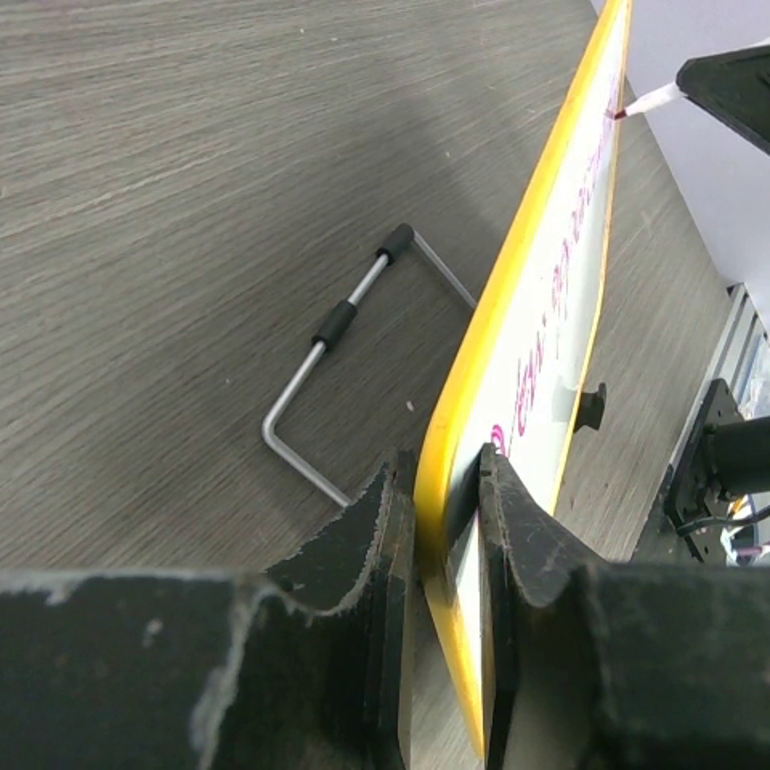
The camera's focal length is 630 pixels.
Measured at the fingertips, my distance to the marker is 24.9 centimeters.
